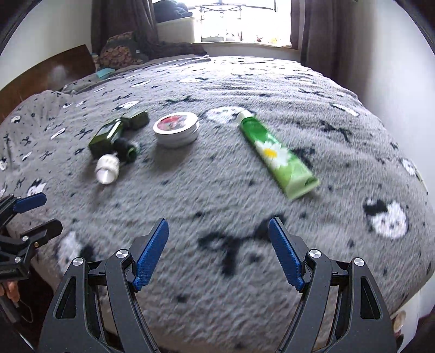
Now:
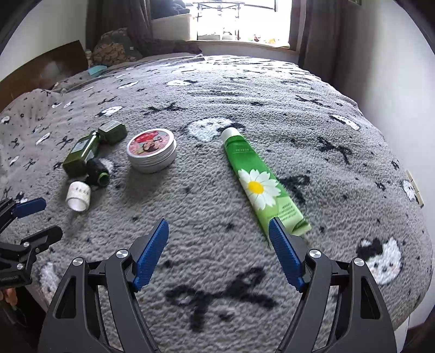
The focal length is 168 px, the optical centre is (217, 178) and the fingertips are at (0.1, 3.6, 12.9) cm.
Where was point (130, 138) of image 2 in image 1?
[154, 123]
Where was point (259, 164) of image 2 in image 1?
[271, 137]
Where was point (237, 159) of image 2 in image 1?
[253, 133]
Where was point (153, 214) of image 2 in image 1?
[182, 178]
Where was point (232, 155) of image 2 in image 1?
[248, 130]
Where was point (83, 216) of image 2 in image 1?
[110, 187]
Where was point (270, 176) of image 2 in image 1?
[282, 146]
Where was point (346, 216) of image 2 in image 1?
[350, 179]
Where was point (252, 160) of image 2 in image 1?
[265, 134]
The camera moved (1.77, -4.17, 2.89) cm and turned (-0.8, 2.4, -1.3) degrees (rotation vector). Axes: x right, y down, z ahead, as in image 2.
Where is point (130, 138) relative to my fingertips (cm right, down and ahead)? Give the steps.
Same point in image 1: (154, 123)
Lens distortion: too large to triangulate
Estimated depth ≈ 25.5 cm
Right of the camera ≈ -14.8 cm
Down from the camera ≈ -6.8 cm
From the fingertips = (right, down, depth) - fingertips = (-14.8, -6.8, 25.5) - (0.1, 3.6, 12.9) = (-14.9, -10.4, 12.6) cm
Would closing now pinch that exact spot? no
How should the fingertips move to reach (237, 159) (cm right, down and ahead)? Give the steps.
Same point in image 1: (253, 133)
Lens distortion: too large to triangulate
Estimated depth ≈ 19.6 cm
Right of the camera = (x - centre x) · depth / focal length = (237 - 217) · 19.6 / 168 = 2.3 cm
Down from the camera = (y - centre y) · depth / focal length = (159 - 178) · 19.6 / 168 = -2.2 cm
From the fingertips = (right, down, depth) - fingertips = (2.3, -2.2, 19.6) - (0.1, 3.6, 12.9) = (2.2, -5.8, 6.7) cm
Would closing now pinch that exact spot? no
